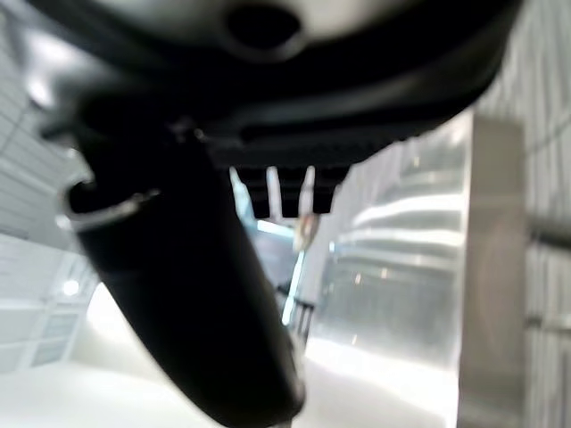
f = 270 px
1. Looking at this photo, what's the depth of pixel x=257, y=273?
6.6 cm
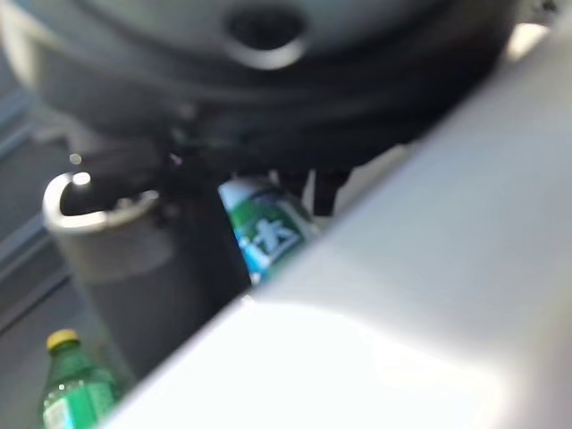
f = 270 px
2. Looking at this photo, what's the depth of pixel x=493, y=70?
5.5 cm
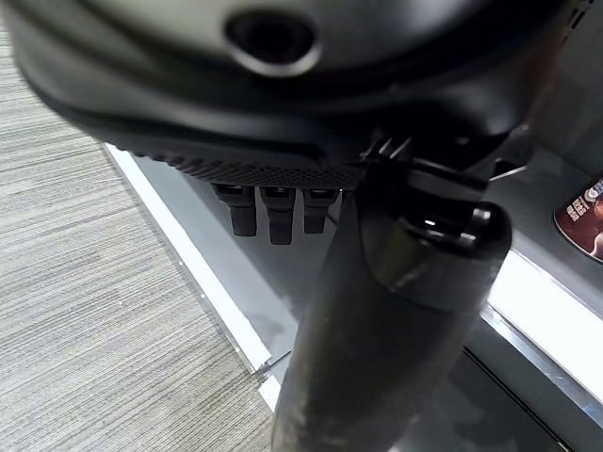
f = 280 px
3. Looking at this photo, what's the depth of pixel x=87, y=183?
71.7 cm
